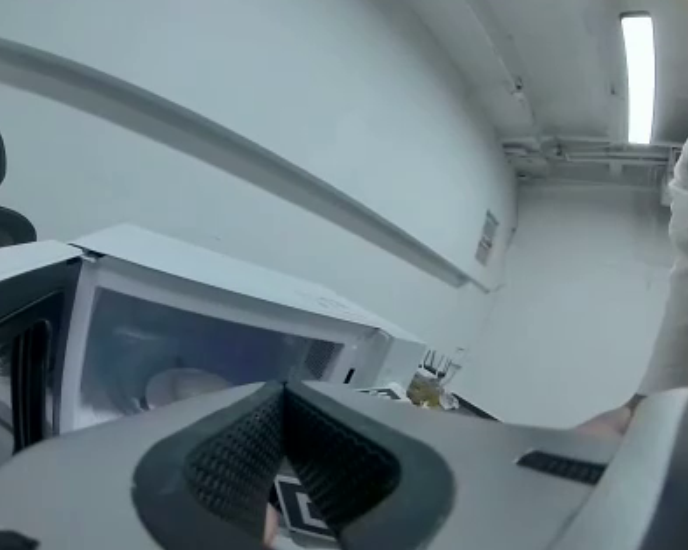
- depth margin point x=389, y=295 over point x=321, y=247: 0.54 meters.
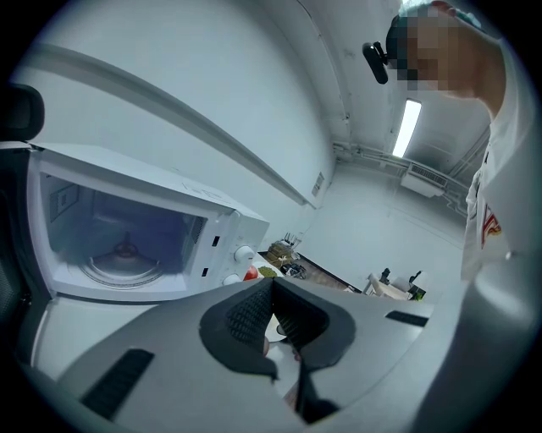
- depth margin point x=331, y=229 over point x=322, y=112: 1.26 meters.
